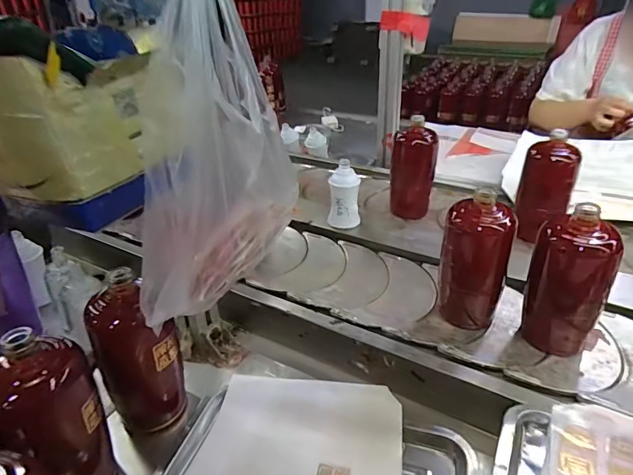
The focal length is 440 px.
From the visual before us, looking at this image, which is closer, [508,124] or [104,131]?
[104,131]

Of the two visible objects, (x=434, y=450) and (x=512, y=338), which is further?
(x=512, y=338)

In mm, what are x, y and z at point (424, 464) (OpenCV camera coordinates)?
(109, 229, 449)

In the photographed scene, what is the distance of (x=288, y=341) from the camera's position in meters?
0.633

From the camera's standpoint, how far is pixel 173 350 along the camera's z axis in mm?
458

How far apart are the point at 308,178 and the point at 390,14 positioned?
0.378 meters

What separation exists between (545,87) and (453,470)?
1.139m

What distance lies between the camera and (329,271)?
0.697m

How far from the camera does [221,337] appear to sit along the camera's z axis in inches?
23.21

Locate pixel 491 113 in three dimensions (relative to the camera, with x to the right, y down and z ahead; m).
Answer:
(0.703, -0.497, 1.761)

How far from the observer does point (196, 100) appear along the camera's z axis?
35.5cm

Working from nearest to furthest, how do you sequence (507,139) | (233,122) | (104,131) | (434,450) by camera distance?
(104,131) → (233,122) → (434,450) → (507,139)

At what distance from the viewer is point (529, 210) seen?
731 mm

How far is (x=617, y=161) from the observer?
0.955 meters

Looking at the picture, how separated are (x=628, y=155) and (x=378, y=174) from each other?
1.729ft

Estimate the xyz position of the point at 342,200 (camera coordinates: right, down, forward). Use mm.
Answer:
(45, -64, 759)

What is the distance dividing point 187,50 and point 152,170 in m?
0.101

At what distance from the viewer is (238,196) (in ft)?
1.313

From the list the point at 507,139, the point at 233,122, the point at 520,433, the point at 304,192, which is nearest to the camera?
the point at 233,122

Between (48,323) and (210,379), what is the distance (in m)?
0.289

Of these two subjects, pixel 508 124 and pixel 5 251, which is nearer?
pixel 5 251

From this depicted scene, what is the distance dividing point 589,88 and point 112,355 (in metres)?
1.297

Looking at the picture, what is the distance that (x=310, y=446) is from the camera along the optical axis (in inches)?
18.32
